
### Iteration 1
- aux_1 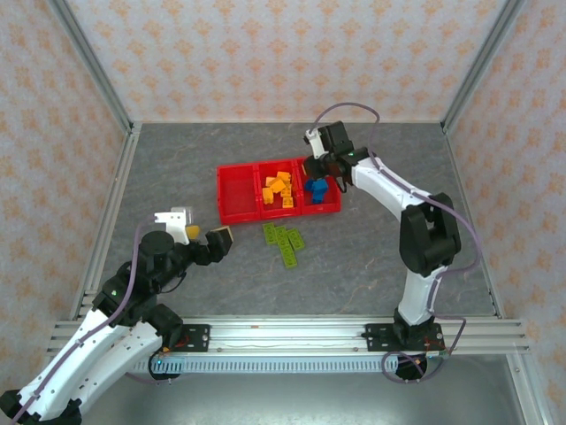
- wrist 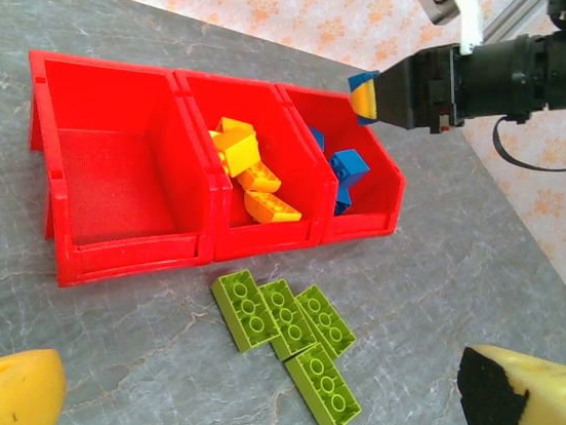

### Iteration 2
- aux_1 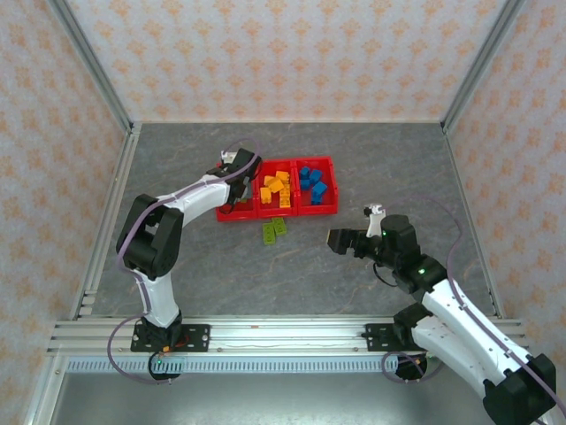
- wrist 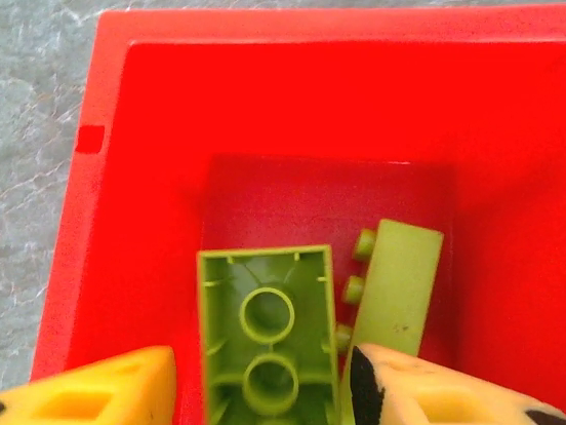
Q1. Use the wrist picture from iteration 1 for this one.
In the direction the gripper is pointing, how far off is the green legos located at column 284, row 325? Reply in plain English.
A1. The approach depth from the fingertips to the green legos located at column 284, row 325 is about 209 millimeters.

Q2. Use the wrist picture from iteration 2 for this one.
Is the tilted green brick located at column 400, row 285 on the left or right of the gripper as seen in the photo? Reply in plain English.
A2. Relative to the end effector, the tilted green brick located at column 400, row 285 falls on the right.

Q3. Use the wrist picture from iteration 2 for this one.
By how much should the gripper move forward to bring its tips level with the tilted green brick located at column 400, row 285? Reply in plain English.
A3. Counting only the direction the gripper points, the tilted green brick located at column 400, row 285 is ahead of the jaw tips by 38 millimeters.

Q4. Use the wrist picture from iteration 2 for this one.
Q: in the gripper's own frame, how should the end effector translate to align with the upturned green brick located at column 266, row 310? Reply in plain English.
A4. To face the upturned green brick located at column 266, row 310 head-on, the hand should translate 2 millimeters right and 12 millimeters up.

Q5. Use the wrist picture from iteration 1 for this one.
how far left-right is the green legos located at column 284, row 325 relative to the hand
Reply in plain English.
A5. With respect to the gripper tips, the lateral displacement of the green legos located at column 284, row 325 is 23 millimeters right.

